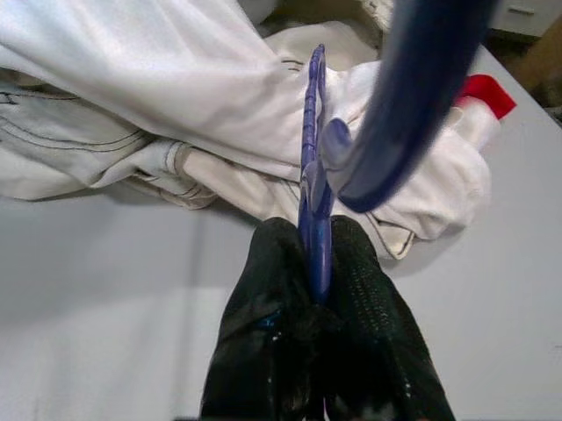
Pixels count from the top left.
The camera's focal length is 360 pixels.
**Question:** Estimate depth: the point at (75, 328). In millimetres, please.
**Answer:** around 193mm

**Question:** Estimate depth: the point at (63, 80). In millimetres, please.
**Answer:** around 171mm

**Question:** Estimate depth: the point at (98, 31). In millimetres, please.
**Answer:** around 162mm

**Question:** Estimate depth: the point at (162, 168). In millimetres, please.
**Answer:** around 215mm

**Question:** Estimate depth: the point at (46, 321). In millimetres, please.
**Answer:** around 191mm

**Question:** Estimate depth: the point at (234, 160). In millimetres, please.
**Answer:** around 223mm

